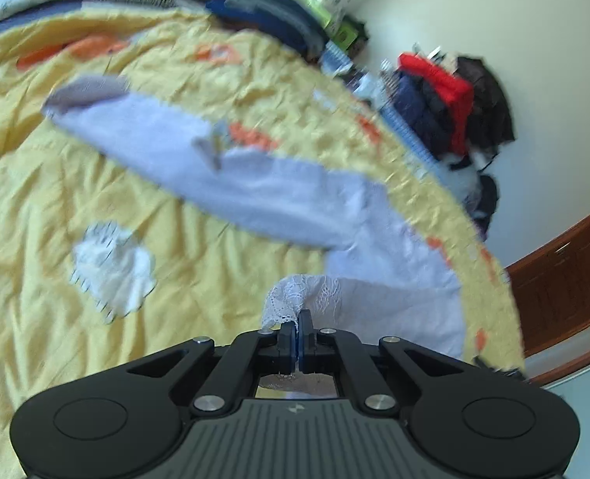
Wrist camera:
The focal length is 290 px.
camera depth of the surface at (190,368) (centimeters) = 7.3
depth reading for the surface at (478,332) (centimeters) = 51.2
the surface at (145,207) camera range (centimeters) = 21.4
